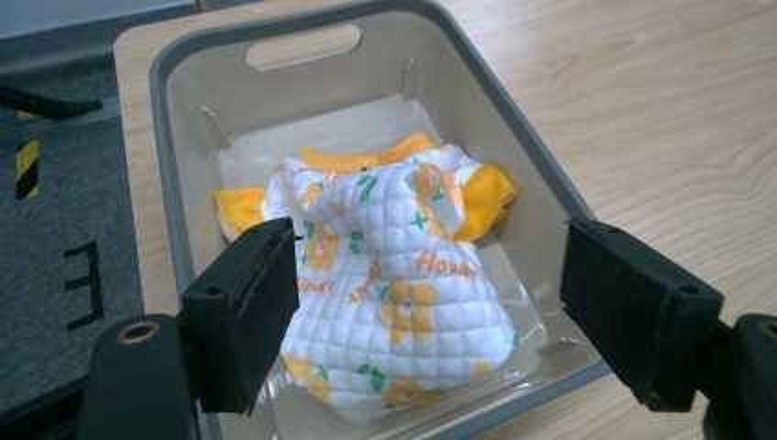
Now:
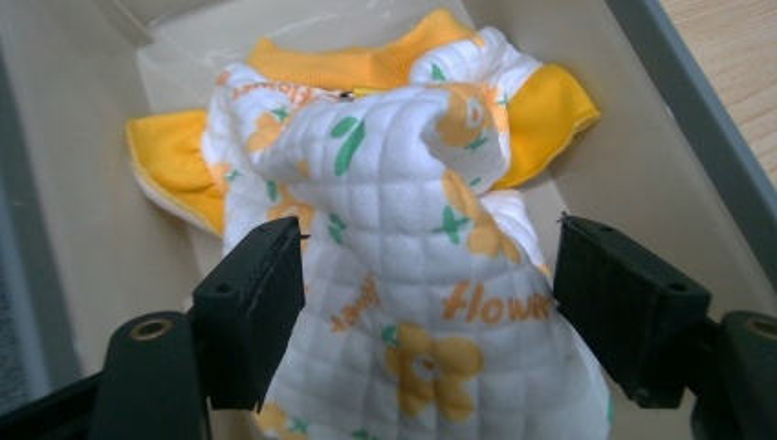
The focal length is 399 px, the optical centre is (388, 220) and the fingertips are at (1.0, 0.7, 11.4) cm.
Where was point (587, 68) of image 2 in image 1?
[508, 167]
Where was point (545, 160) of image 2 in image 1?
[488, 222]
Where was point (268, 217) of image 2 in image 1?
[306, 250]
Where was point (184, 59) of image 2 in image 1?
[249, 158]
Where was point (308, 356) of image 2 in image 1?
[333, 320]
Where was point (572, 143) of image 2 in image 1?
[505, 214]
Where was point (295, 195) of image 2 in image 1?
[328, 230]
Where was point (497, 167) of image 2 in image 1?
[453, 218]
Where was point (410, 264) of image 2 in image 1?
[398, 242]
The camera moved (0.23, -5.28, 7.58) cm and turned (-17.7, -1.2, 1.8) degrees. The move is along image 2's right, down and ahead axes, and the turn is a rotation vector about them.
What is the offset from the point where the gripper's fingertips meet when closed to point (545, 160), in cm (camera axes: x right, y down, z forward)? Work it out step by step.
Same point in image 1: (488, 222)
Lens distortion: small
With the camera's turn undone = (488, 222) rotated by (17.7, 1.2, -1.8) degrees = (500, 91)
Disparity in y = 91 − 160 = -69 px
Pixels from centre = 91 − 220 = -129 px
Depth = (focal length × move down − pixels from centre × move ahead) ÷ disparity = (399 × (-5.28) − (-129) × 7.58) ÷ (-69) = (-2106.72 − (-977.82)) ÷ (-69) = -1128.9 ÷ (-69) = 16.4 cm
Right of the camera = (x − centre x) × depth ÷ focal length = (545 − 388) × 16.4 ÷ 399 = 6.5 cm
Down from the camera = (y − centre y) × depth ÷ focal length = (160 − 220) × 16.4 ÷ 399 = -2.5 cm
From the fingertips = (right, down, depth) − fingertips = (6.5, -2.5, 16.4) − (1.0, 0.7, 11.4) = (5.5, -3.2, 5.0) cm
Would the fingertips close on that exact spot? no
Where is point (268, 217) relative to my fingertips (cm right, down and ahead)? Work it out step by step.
Same point in image 1: (306, 250)
Lens distortion: small
With the camera's turn undone = (306, 250) rotated by (17.7, 1.2, -1.8) degrees = (312, 128)
Disparity in y = 128 − 217 = -89 px
Pixels from centre = 128 − 220 = -92 px
Depth = (focal length × move down − pixels from centre × move ahead) ÷ disparity = (399 × (-5.28) − (-92) × 7.58) ÷ (-89) = (-2106.72 − (-697.36)) ÷ (-89) = -1409.36 ÷ (-89) = 15.8 cm
Right of the camera = (x − centre x) × depth ÷ focal length = (268 − 388) × 15.8 ÷ 399 = -4.8 cm
Down from the camera = (y − centre y) × depth ÷ focal length = (217 − 220) × 15.8 ÷ 399 = -0.1 cm
From the fingertips = (right, down, depth) − fingertips = (-4.8, -0.1, 15.8) − (1.0, 0.7, 11.4) = (-5.8, -0.8, 4.4) cm
Would the fingertips close on that exact spot? no
